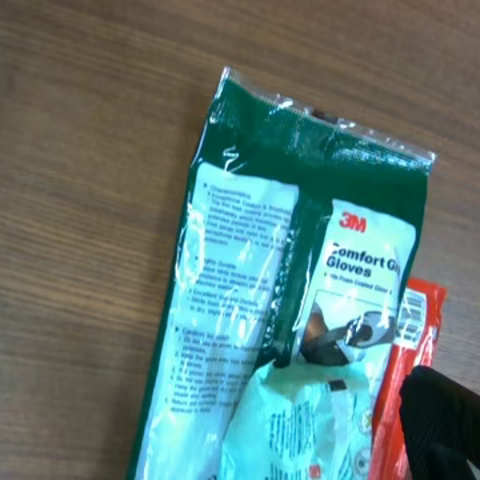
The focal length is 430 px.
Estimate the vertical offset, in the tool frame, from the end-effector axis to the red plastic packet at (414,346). down by 8.5 cm
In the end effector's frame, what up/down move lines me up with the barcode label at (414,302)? down by 6.3 cm
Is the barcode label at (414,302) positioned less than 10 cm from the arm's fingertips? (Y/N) N
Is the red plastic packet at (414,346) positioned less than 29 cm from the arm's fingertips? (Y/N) Y
